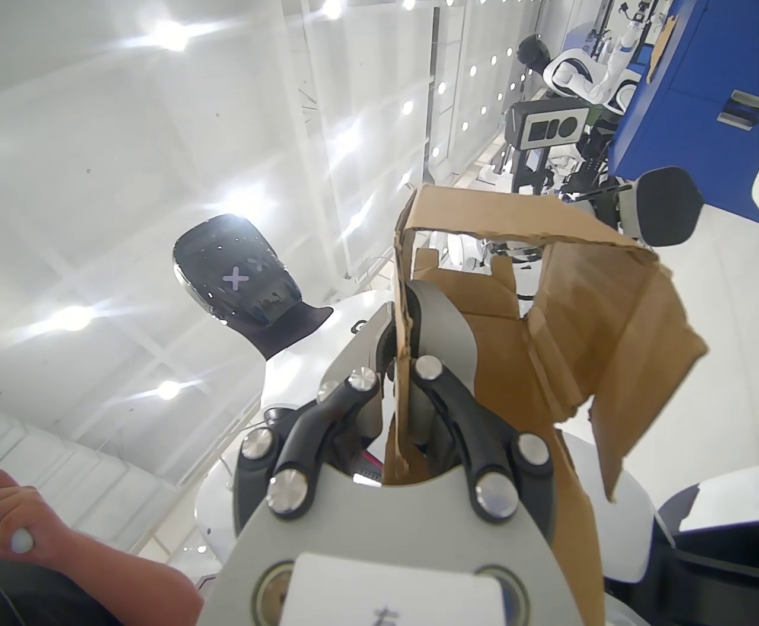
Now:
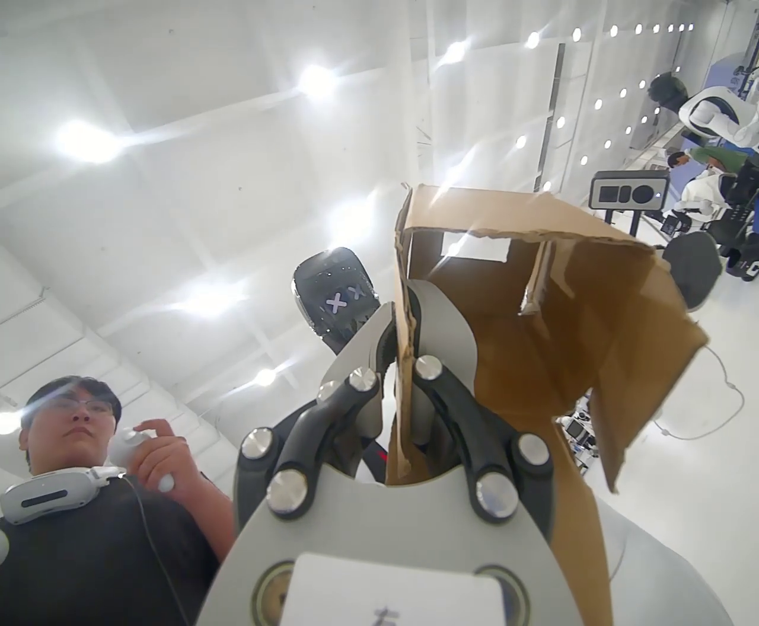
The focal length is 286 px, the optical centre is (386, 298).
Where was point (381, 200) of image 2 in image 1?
[273, 173]
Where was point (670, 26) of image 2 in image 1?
out of view
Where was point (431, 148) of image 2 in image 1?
[318, 114]
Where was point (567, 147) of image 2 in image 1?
[449, 113]
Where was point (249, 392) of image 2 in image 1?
[151, 410]
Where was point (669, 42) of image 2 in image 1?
[531, 11]
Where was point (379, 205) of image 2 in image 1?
[271, 179]
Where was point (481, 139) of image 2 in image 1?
[367, 104]
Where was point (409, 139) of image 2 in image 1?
[293, 103]
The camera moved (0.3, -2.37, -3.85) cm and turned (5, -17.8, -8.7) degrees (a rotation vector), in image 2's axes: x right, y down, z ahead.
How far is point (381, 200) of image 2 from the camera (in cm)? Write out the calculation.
Match in image 1: (273, 173)
Lens distortion: small
With the camera's turn undone = (273, 173) rotated by (-5, 17.8, 8.7) degrees = (385, 200)
Parallax in x = 385 - 381 = 4 px, too small to triangulate
Estimated depth ≈ 401.2 cm
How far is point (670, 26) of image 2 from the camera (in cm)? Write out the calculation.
Match in image 1: out of view, so can't triangulate
Estimated depth ≈ 475.8 cm
